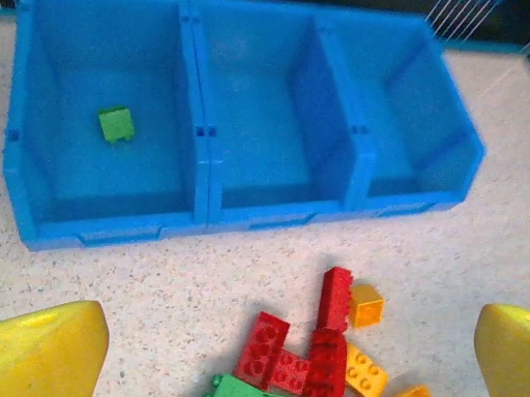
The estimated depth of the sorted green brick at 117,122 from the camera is 42.6 centimetres.
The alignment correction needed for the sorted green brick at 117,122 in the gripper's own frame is 18.4 centimetres left and 6.9 centimetres down.
